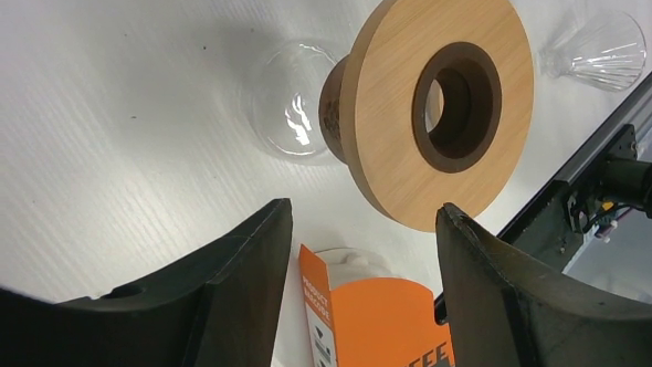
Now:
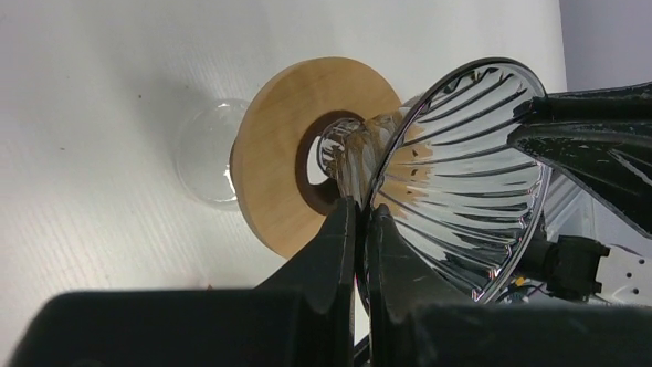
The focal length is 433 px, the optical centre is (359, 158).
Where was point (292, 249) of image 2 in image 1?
[411, 217]
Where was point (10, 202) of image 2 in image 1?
[92, 181]
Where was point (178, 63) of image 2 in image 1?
[240, 3]
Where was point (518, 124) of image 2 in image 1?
moved
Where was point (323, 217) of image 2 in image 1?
[443, 176]
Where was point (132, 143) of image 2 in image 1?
[204, 101]
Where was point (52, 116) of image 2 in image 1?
[117, 81]
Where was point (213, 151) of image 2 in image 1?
[290, 101]
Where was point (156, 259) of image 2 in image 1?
hidden
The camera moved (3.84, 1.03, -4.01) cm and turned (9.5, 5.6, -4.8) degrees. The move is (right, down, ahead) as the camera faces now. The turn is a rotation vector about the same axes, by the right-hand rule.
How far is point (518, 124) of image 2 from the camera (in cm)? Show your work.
In image 1: it moved, so can't triangulate
Estimated depth ≈ 18.1 cm
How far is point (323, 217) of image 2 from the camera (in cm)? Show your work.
In image 1: (443, 176)
Lens distortion: small
Corrected for the turn = (443, 176) rotated by (-9.5, -5.6, 4.8) degrees = (396, 254)
Disparity in x = 396 - 323 = 73 px
Pixels from centre = 396 - 359 = 37 px
Depth = (focal length × move right - pixels from centre × move ahead) / disparity = (433 × 3.84 - 37 × (-4.01)) / 73 = (1662.72 - (-148.37)) / 73 = 1811.09 / 73 = 24.8 cm
